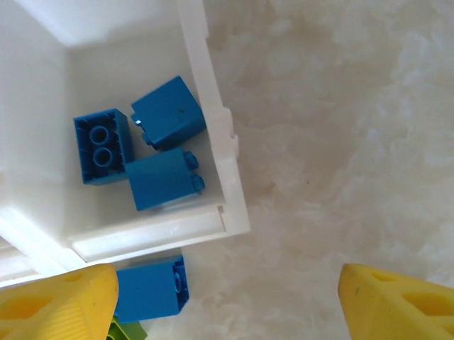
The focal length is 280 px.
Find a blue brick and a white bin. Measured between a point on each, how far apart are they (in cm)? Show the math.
Blue brick: at (169, 116), depth ≈ 18.2 cm
White bin: at (78, 57), depth ≈ 22.5 cm
Difference in the image plane ≈ 10.1 cm
Depth difference = 22.5 - 18.2 = 4.3 cm
Straight-line distance = sqrt(difference in the image plane^2 + depth difference^2) = sqrt(10.1^2 + 4.3^2) = 11.0 cm
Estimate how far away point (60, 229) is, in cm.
16.0
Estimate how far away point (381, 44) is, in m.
0.215
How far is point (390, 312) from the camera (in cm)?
6.7
